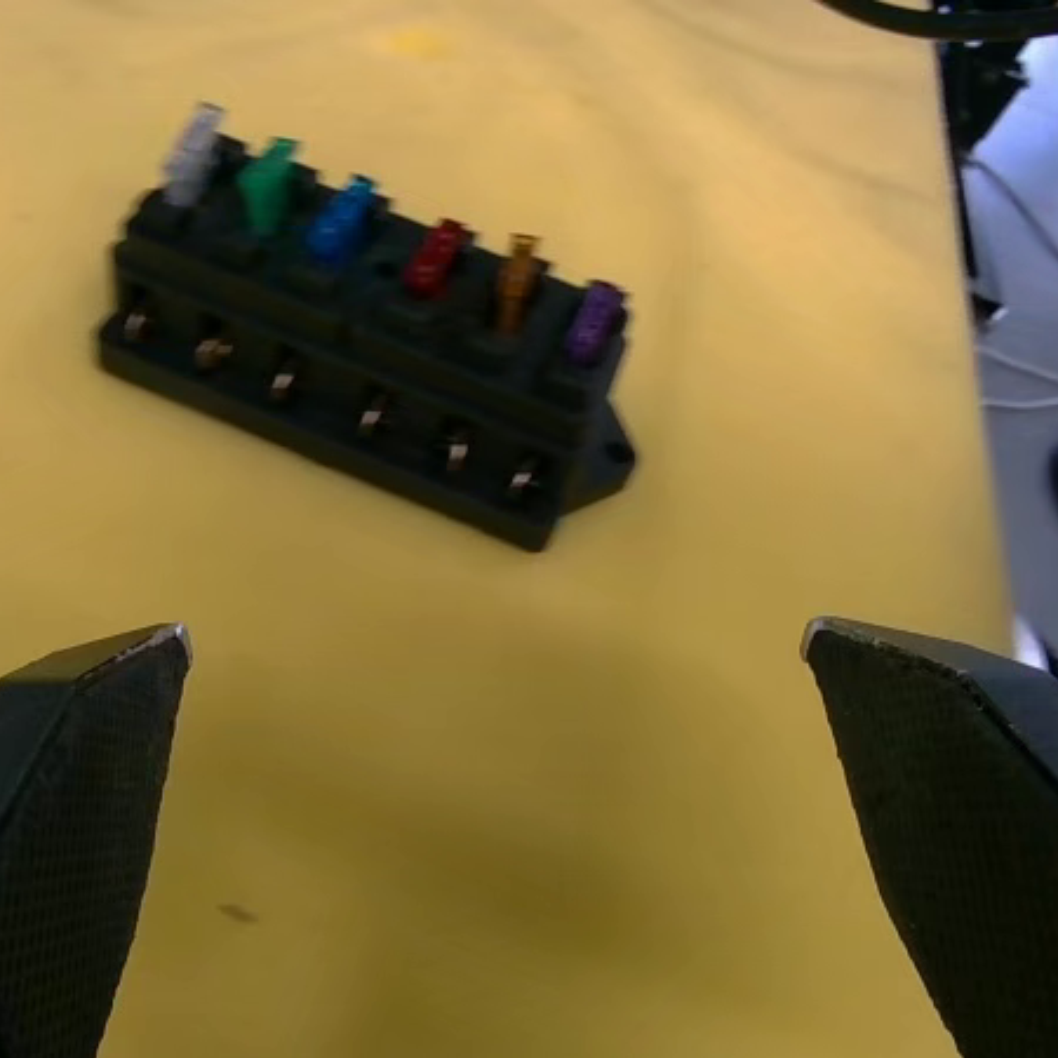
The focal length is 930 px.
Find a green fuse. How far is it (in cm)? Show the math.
Position in the image: (264, 177)
Opposite edges: (258, 233), (268, 147)
Size in the image = √((268 − 258)² + (233 − 147)²) = 87 px
Real size ≈ 1.5 cm
Distance from the camera = focal length × real size / size in the image = 930 × 1.5 / 87 = 16.0 cm
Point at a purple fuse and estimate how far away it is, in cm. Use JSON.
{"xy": [600, 316], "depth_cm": 16.2}
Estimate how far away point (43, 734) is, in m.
0.07
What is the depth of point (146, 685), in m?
0.09
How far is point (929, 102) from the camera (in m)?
0.32
